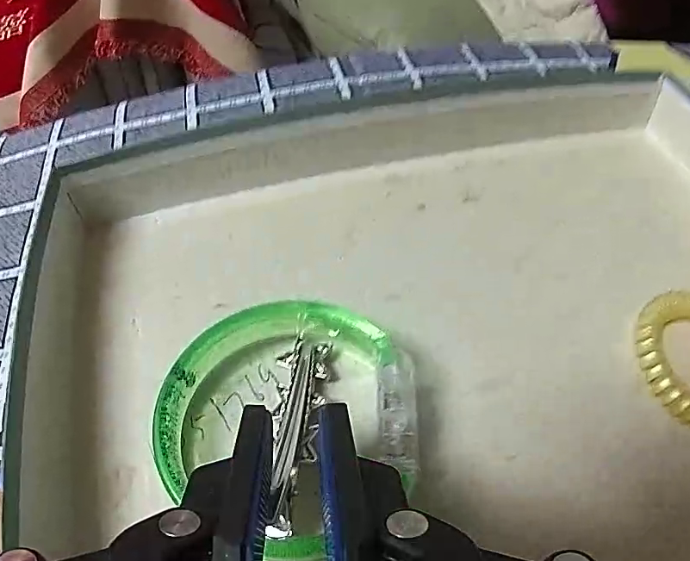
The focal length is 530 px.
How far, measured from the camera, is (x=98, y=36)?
0.604 metres

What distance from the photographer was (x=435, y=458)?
0.467 ft

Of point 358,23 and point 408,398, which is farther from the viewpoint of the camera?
point 358,23

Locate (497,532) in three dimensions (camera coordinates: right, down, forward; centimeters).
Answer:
(4.2, 6.7, 12.8)

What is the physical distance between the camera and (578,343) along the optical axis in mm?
165

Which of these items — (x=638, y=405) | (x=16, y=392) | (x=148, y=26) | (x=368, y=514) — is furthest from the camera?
(x=148, y=26)

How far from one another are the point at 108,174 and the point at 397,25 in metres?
0.370

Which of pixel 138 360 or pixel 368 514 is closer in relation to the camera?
pixel 368 514

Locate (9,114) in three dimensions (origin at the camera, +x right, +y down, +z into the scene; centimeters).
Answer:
(-50.0, -25.5, 65.9)

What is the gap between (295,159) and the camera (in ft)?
0.684

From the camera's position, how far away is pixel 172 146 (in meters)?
0.191

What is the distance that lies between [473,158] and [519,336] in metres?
0.090

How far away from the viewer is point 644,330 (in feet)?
0.518

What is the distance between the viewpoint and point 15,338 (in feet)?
0.430

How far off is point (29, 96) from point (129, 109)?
1.680 feet

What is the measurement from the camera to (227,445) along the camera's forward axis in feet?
0.476

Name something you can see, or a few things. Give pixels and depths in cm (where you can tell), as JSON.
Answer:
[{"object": "silver hair clip", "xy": [297, 394], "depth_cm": 14.5}, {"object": "cream tray", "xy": [465, 230], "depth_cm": 19.7}, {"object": "green bangle", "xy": [189, 377]}]

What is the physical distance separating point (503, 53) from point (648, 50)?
0.122m
